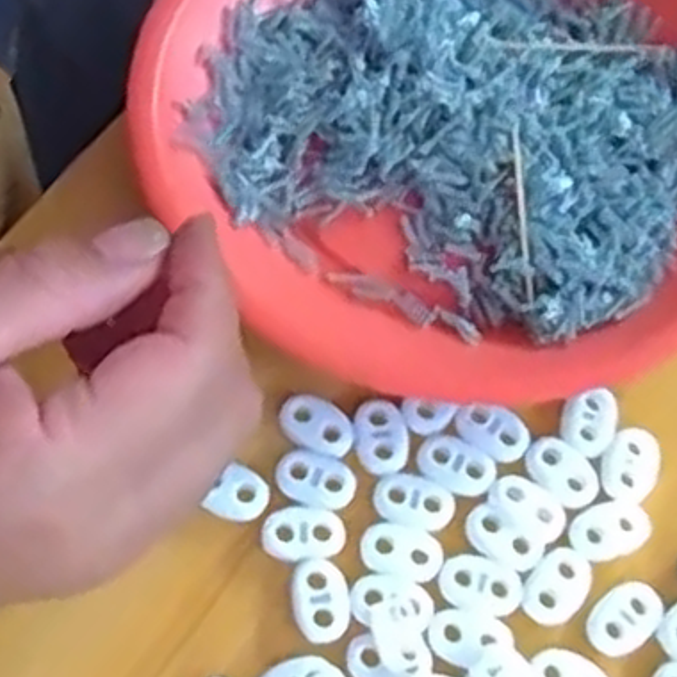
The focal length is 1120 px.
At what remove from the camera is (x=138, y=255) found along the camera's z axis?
23.9 centimetres

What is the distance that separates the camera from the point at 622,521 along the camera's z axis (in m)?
0.314

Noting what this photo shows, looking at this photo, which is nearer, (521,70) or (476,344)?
(476,344)

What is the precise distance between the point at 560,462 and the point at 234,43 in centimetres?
17.0

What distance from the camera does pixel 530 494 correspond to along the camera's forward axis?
12.37 inches

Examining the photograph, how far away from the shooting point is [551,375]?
324 millimetres

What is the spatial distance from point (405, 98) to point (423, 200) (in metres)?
0.035

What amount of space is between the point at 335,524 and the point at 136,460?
10.1 cm

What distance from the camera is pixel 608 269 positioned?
13.30 inches

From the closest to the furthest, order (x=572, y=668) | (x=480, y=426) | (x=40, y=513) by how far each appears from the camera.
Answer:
(x=40, y=513), (x=572, y=668), (x=480, y=426)

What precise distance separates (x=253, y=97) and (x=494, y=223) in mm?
87

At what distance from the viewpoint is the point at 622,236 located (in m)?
0.345

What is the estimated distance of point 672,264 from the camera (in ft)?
1.119

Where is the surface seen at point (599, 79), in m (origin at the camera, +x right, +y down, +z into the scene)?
(0.084, -0.083, 0.372)

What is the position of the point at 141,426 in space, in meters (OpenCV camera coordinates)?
(-0.038, 0.017, 0.216)

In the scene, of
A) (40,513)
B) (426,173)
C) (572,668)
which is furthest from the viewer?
(426,173)

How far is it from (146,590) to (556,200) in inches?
6.67

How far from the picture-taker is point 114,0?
18.27 inches

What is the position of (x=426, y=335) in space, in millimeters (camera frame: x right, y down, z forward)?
(26, -1, 337)

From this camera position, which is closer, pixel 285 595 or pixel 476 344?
pixel 285 595

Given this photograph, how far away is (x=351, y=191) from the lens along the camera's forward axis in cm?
35.6
